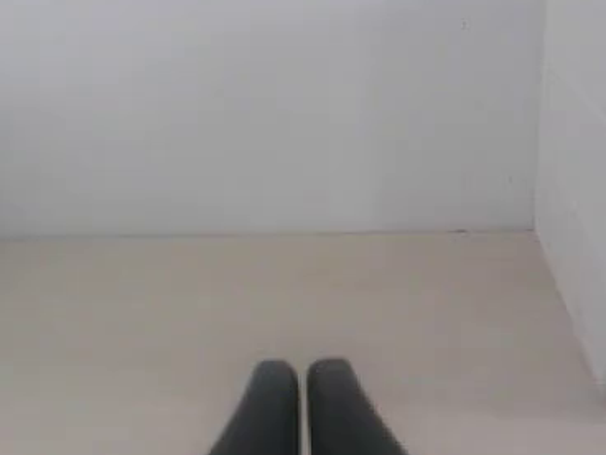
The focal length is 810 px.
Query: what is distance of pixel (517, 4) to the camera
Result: The depth is 60.6 centimeters.
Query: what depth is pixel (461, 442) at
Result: Looks like 44.6 centimeters.
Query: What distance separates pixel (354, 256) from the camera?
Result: I'd estimate 66.2 centimeters.
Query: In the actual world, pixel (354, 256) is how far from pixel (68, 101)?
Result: 27.4 centimeters
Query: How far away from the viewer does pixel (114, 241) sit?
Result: About 72.2 centimeters from the camera.
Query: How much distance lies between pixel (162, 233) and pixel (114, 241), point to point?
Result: Just about 4.2 centimeters.
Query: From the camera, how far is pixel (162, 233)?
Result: Pixel (162, 233) sits about 72.5 centimeters away.
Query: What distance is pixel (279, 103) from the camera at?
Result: Looks like 66.1 centimeters.
